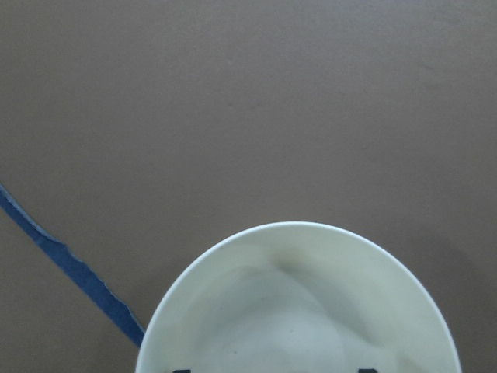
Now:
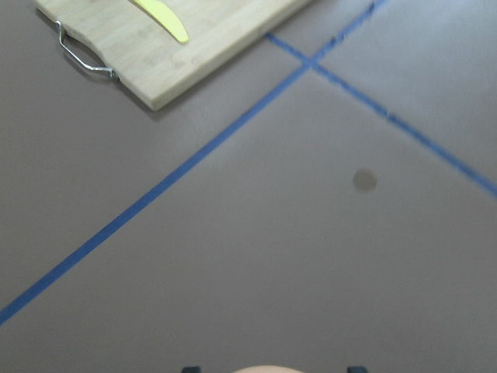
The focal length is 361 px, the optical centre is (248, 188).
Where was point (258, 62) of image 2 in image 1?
out of view
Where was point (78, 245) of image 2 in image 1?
out of view
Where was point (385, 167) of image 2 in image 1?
out of view
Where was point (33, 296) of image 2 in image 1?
out of view
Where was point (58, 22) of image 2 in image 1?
out of view
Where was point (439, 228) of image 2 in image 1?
out of view
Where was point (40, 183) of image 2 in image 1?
out of view
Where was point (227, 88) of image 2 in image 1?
out of view
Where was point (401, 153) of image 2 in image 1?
out of view
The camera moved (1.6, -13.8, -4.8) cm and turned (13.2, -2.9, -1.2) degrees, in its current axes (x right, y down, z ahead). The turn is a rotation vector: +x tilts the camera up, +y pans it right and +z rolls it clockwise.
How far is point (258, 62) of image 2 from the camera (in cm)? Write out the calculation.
Same point in image 1: out of view, so can't triangulate
Depth by eye ≈ 40.7 cm
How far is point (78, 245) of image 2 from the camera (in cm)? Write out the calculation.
Same point in image 1: out of view, so can't triangulate
Depth by eye ≈ 30.7 cm
